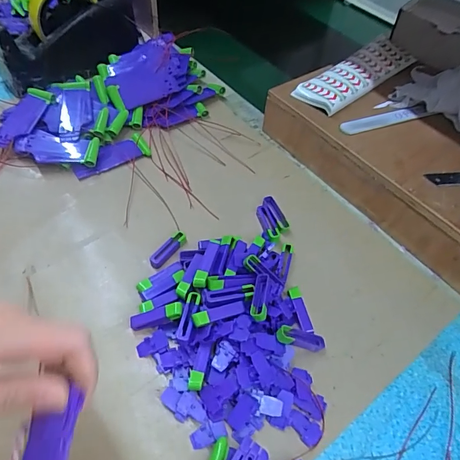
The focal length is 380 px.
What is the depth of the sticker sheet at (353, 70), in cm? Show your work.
Edges: (291, 94), (415, 59)
Actual size ~ 16.2 cm
Apparent size = sqrt((415 - 291)**2 + (94 - 59)**2) = 129 px
Distance from the camera = focal length * actual size / apparent size = 380 * 16.2 / 129 = 47.7 cm
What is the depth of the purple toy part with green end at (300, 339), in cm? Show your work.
Edges: (275, 333), (325, 346)
Actual size ~ 4.3 cm
Apparent size = sqrt((325 - 275)**2 + (346 - 333)**2) = 52 px
Distance from the camera = focal length * actual size / apparent size = 380 * 4.3 / 52 = 31.4 cm
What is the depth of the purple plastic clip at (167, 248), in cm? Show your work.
Edges: (151, 266), (184, 233)
Actual size ~ 4.5 cm
Apparent size = sqrt((184 - 151)**2 + (266 - 233)**2) = 47 px
Distance from the camera = focal length * actual size / apparent size = 380 * 4.5 / 47 = 36.4 cm
